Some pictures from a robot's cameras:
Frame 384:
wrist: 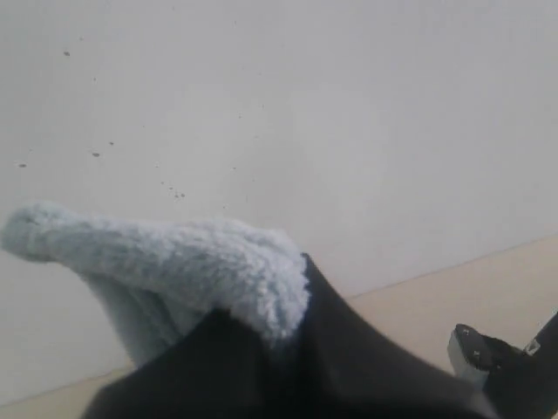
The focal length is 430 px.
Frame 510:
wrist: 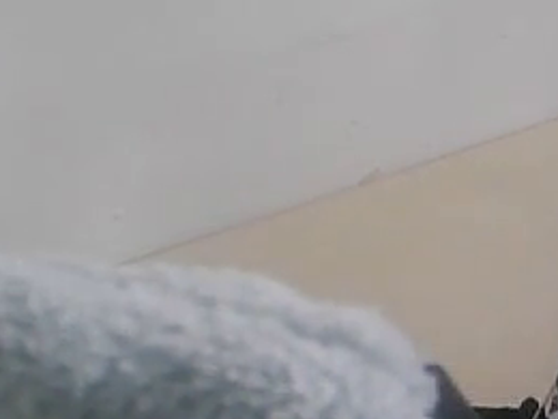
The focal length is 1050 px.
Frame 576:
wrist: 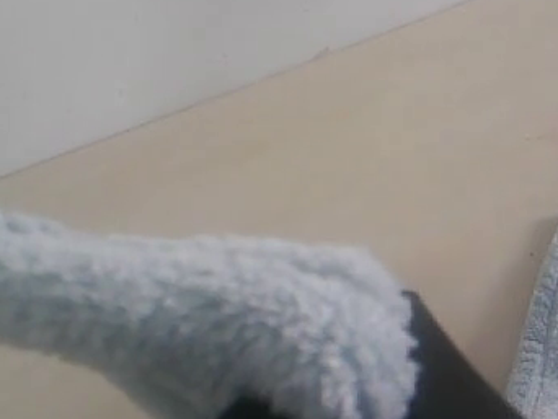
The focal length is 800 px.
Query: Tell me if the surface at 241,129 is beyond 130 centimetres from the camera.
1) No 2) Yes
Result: 1
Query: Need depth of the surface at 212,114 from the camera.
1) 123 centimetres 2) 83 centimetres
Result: 2
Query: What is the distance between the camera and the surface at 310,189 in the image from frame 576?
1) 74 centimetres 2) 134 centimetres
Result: 1
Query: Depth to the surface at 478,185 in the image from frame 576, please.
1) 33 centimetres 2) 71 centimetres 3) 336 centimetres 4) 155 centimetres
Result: 2
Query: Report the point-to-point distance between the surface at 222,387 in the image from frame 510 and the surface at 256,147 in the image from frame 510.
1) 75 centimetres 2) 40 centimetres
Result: 1
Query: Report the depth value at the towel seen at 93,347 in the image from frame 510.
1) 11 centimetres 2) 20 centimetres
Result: 1
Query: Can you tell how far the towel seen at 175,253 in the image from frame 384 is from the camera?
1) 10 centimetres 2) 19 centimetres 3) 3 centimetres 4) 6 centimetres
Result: 1
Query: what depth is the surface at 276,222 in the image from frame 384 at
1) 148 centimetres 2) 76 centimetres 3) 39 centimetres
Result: 2
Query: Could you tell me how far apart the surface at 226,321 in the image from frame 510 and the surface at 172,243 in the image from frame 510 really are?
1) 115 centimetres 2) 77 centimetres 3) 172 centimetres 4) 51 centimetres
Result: 2
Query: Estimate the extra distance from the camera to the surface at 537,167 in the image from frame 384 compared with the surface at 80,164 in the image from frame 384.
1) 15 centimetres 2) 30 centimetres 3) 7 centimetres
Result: 2
